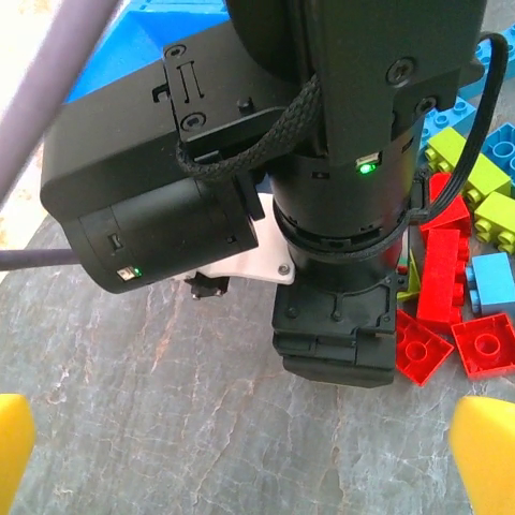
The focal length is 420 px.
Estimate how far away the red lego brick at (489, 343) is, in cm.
24.2
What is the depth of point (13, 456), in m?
0.09
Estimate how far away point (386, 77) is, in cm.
8.8
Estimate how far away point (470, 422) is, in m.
0.09
